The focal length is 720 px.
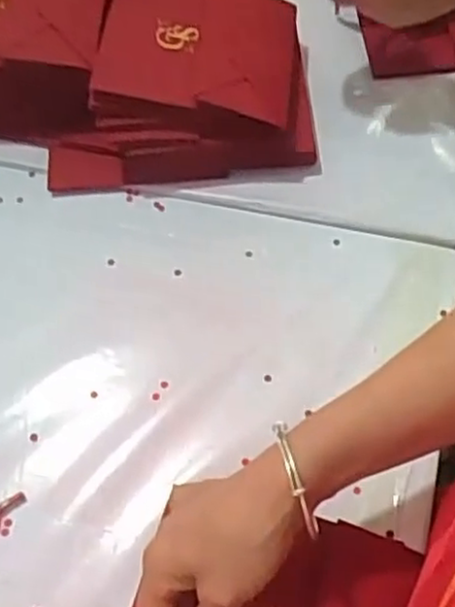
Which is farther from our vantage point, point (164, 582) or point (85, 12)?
point (85, 12)

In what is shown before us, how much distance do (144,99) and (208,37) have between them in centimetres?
8.2

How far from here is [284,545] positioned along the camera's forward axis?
332 millimetres

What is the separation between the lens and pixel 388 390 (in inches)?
13.30

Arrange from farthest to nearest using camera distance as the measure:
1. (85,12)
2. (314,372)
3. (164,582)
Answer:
(85,12) > (314,372) > (164,582)

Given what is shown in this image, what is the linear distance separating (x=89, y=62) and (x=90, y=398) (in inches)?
9.52

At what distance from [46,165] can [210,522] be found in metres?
0.351

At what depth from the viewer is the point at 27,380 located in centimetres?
50.5

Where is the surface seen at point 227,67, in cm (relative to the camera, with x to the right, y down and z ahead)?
(0.1, -16.7, 53.3)

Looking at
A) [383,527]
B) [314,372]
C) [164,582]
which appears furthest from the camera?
[314,372]

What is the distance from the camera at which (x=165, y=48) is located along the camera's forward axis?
55.5cm

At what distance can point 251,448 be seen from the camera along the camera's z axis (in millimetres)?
470

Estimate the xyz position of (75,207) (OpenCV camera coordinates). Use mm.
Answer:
(-117, -73, 573)

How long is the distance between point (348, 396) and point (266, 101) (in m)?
0.271

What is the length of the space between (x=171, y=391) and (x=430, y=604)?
0.716 feet

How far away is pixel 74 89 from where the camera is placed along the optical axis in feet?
1.795

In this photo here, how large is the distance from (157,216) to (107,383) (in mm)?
142

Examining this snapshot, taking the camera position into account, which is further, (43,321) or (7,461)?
(43,321)

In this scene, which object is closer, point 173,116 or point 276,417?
point 276,417

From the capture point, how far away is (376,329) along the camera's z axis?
504 millimetres

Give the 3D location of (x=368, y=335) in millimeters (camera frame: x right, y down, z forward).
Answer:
(99, 23, 503)

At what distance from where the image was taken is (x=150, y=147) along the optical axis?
1.802 ft

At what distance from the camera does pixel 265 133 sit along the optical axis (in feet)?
1.746
